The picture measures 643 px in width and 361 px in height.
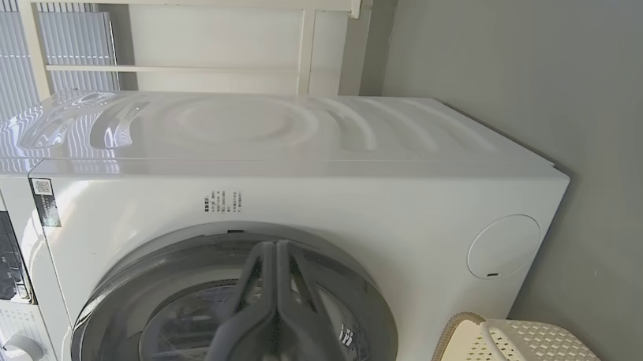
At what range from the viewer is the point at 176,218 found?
1.348ft

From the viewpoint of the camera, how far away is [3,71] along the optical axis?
1.06m

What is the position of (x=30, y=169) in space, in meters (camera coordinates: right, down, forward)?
(-0.308, -0.013, 0.369)

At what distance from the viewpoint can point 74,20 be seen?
102.8 cm

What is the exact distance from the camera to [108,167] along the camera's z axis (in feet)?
1.30

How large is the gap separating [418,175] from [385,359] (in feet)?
0.84

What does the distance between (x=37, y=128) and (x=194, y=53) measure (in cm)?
72.3

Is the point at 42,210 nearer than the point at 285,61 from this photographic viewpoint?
Yes

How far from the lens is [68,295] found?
42.2 centimetres

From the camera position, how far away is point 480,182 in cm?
47.7

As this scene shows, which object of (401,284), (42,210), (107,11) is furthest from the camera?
(107,11)

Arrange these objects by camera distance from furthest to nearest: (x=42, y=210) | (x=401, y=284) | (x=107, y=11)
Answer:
1. (x=107, y=11)
2. (x=401, y=284)
3. (x=42, y=210)

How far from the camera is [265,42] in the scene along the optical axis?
1.16 meters

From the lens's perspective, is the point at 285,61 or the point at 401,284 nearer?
the point at 401,284

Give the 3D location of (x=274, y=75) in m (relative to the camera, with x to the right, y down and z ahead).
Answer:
(-0.145, -0.329, 1.206)

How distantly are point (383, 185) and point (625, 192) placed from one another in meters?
0.26

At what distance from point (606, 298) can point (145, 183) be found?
20.86 inches

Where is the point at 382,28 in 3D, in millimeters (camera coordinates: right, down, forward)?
(166, -423, 1117)

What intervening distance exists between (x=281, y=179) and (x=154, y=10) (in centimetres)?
91.5

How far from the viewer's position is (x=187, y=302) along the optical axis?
0.45 metres

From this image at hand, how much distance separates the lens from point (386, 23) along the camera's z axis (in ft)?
3.66

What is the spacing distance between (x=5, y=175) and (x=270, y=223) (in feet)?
0.94

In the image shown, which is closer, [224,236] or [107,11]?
[224,236]
